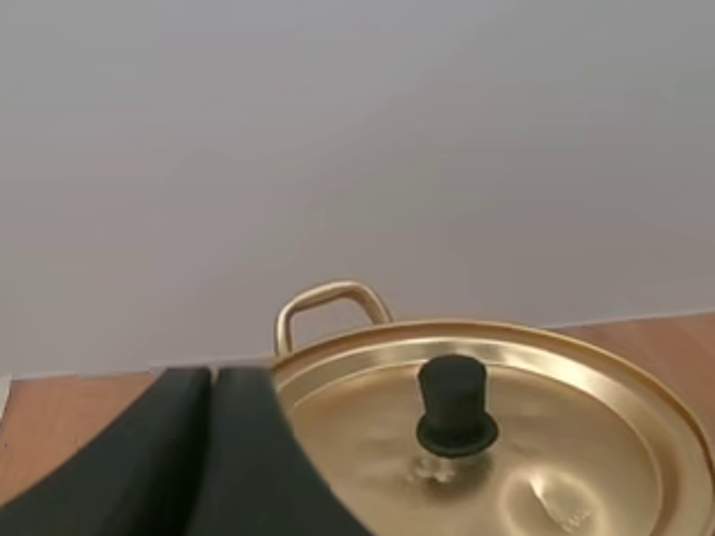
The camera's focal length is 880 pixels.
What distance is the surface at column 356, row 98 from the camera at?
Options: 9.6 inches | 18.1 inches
18.1 inches
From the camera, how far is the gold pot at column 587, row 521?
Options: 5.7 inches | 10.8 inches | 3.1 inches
10.8 inches
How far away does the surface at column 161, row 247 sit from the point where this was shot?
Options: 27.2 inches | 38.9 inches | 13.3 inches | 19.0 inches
19.0 inches
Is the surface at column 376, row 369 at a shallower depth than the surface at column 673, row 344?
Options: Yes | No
Yes
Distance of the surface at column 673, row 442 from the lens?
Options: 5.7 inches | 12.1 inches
12.1 inches
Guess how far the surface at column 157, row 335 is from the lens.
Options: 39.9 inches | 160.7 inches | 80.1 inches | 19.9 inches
19.9 inches
